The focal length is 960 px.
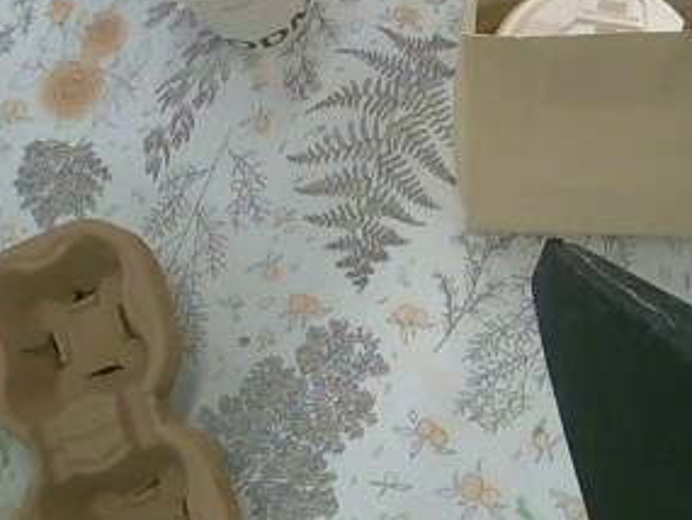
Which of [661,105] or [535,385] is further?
[535,385]

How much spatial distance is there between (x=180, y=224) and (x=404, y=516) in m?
0.203

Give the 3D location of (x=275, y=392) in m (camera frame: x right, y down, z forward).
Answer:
(-0.039, 0.072, 0.534)

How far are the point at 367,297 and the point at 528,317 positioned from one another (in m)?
0.086

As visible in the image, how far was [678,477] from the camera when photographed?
0.106 m

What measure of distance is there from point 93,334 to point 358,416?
0.152 m

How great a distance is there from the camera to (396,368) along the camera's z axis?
1.734 ft

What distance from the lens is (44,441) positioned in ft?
1.594

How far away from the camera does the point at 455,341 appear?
52.7 centimetres

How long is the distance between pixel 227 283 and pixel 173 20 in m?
0.171

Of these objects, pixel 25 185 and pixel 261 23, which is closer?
pixel 261 23

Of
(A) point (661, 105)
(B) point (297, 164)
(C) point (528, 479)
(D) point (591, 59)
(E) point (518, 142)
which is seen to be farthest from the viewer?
(B) point (297, 164)

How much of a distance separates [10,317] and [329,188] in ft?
0.625

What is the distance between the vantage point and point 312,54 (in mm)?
567

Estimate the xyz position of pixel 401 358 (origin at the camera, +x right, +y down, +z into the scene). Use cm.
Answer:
(2.9, 5.2, 52.9)

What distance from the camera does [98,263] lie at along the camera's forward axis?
51.3 cm

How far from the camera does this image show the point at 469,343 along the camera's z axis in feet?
1.725

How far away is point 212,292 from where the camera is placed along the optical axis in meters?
0.549

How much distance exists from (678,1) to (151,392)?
31.8 cm

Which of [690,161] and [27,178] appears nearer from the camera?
[690,161]

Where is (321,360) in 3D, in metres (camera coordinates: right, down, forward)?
(-0.014, 0.054, 0.534)

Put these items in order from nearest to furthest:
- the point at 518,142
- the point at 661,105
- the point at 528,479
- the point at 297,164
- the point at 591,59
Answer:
the point at 591,59 < the point at 661,105 < the point at 518,142 < the point at 528,479 < the point at 297,164

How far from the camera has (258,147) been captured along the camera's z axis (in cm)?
56.1
